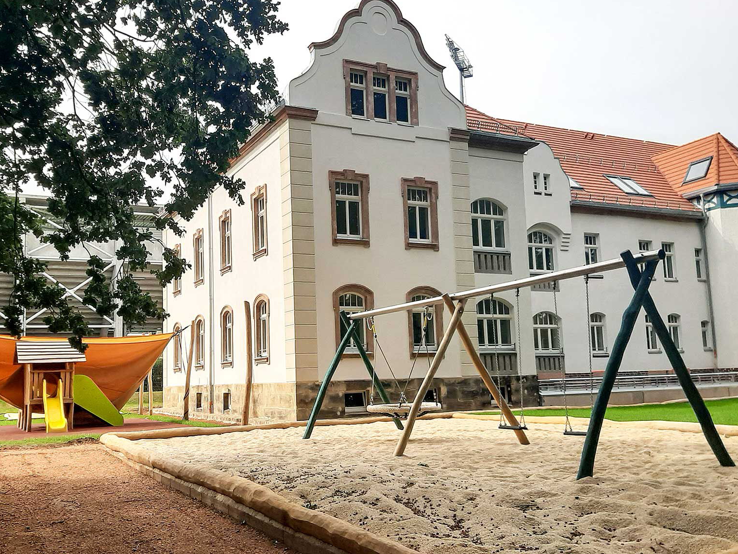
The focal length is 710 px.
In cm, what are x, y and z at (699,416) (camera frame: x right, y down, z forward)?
(299, 126, 656)

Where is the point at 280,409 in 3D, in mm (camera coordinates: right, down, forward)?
(-2098, 3129, 16595)

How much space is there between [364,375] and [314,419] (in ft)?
21.6

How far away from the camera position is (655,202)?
95.6 feet

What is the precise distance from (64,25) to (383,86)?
500 inches

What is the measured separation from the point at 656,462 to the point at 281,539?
12.9 feet

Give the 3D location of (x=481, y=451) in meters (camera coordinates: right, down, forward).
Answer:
(1.33, 2.07, 8.44)

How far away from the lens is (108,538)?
4.99 m

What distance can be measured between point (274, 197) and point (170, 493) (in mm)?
11620

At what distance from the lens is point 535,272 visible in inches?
989

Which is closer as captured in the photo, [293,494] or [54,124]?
[293,494]

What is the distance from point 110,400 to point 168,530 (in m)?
15.4

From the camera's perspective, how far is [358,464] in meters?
7.32

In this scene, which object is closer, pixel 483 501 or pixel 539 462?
pixel 483 501

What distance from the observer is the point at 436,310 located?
18210 mm

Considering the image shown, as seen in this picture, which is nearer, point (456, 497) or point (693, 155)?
point (456, 497)

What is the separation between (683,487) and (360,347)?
6280mm

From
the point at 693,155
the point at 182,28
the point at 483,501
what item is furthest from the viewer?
the point at 693,155

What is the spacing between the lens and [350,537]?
4129 mm

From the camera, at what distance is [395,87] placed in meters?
18.5

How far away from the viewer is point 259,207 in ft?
61.8

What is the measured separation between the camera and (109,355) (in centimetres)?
1894

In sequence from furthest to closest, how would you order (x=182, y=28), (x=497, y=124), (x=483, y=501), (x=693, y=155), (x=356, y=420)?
(x=693, y=155) → (x=497, y=124) → (x=356, y=420) → (x=182, y=28) → (x=483, y=501)
